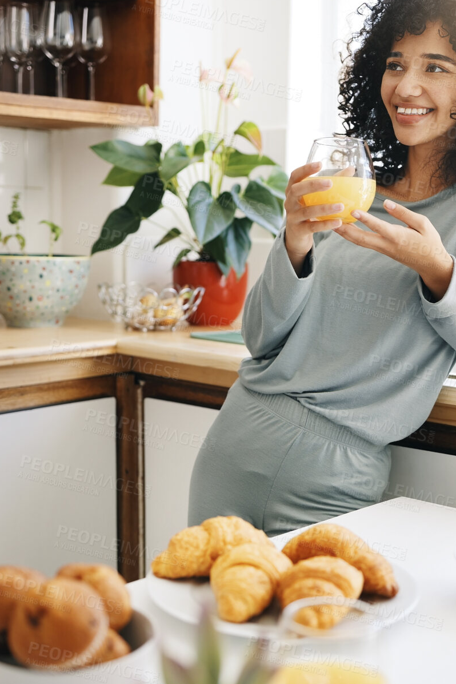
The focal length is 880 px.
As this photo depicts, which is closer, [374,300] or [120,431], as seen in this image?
[374,300]

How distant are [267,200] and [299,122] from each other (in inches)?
17.0

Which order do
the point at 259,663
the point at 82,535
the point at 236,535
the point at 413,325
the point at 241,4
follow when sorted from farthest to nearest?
the point at 241,4 → the point at 82,535 → the point at 413,325 → the point at 236,535 → the point at 259,663

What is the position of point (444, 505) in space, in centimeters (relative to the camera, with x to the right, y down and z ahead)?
(38, 28, 152)

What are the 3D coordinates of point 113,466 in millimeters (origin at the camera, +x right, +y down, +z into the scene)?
(-286, 313, 2213)

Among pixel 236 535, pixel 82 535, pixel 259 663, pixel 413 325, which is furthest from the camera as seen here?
pixel 82 535

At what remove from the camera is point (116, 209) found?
8.00 feet

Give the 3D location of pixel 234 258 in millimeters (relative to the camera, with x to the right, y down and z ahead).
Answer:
(18, -218, 2310)

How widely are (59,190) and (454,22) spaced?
152 cm

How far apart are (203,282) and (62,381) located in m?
0.52

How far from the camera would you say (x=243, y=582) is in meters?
0.73

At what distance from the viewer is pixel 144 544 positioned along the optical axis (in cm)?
224

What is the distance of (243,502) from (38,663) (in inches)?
36.2

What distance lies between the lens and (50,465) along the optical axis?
6.79 feet

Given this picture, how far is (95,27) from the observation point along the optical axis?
231cm

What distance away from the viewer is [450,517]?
3.92 ft

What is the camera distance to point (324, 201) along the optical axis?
4.19ft

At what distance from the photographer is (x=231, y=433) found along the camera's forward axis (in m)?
1.53

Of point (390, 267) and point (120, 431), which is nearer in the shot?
point (390, 267)

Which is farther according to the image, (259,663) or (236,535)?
(236,535)

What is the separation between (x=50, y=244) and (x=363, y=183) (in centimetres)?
149

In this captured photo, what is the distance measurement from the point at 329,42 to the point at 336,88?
5.5 inches

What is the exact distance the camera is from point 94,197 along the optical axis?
258 centimetres
